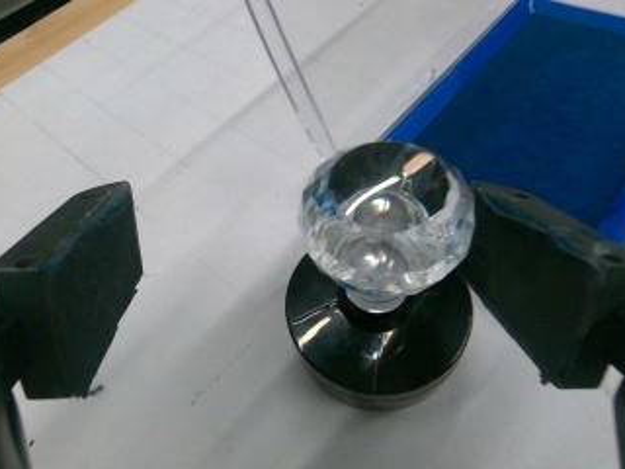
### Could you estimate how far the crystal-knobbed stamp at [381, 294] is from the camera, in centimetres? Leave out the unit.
8.7

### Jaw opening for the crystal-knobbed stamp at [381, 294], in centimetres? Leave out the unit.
4.7

